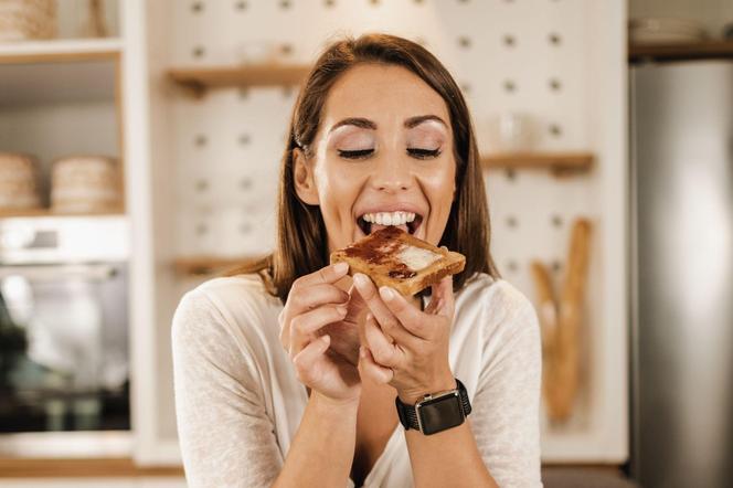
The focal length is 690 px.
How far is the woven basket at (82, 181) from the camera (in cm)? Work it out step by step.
Edges: (51, 185), (123, 185)
Actual span ≈ 27.4 cm
Span in pixels = 123 − 51 = 72 px
Depth = focal length × actual span ÷ span in pixels = 690 × 27.4 ÷ 72 = 262.6 cm
